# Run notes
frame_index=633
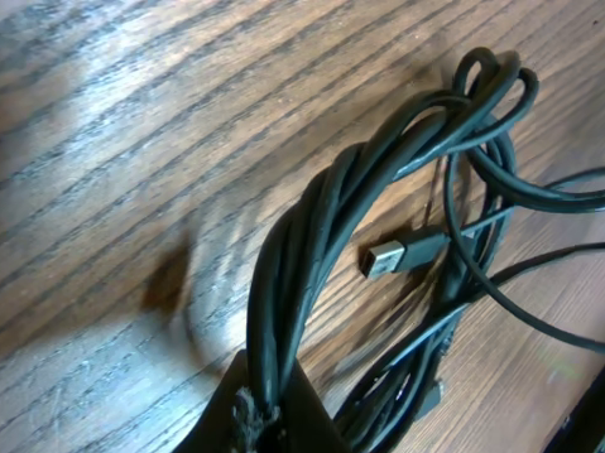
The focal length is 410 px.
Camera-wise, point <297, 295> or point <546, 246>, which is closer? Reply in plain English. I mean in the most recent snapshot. Point <297, 295> is closest.
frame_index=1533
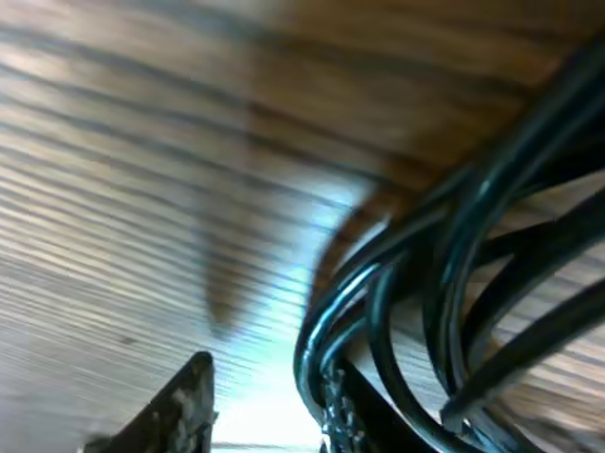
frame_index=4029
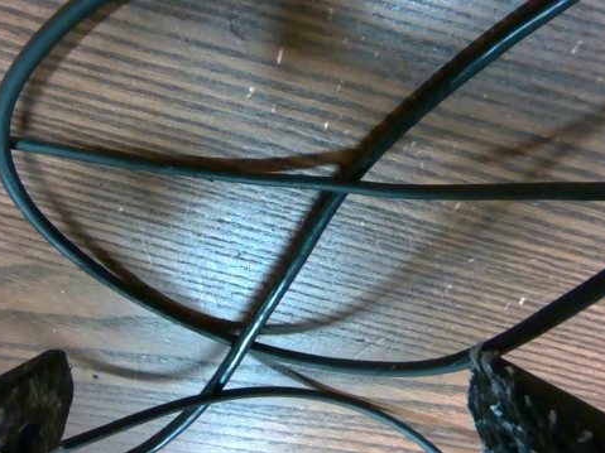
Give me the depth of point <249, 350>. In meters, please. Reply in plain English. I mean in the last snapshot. Estimated at 0.136 meters.
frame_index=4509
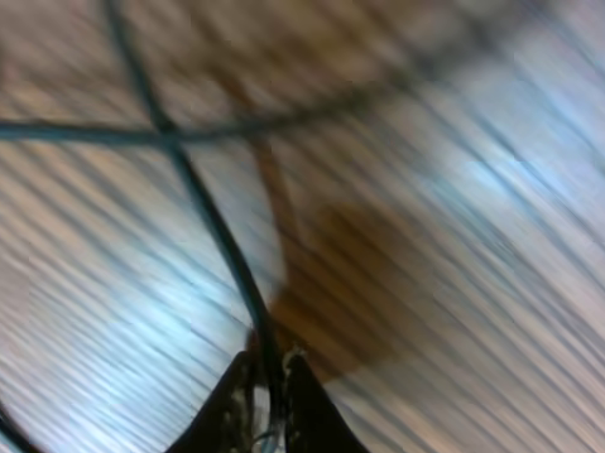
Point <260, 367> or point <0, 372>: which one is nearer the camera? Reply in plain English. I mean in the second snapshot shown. Point <260, 367> is closer to the camera.
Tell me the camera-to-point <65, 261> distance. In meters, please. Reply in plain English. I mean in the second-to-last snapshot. That's 0.125 meters.
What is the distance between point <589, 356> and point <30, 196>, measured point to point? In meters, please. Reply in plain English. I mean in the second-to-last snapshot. About 0.178 meters apart.
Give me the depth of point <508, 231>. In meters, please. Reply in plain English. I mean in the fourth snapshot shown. Maybe 0.083 meters.
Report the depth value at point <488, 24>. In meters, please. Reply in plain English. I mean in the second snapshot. Looks like 0.046 meters.
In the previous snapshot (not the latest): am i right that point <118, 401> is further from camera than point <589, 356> yes
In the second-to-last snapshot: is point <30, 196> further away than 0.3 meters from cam no
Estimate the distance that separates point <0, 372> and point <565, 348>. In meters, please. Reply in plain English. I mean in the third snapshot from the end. Approximately 0.183 meters.
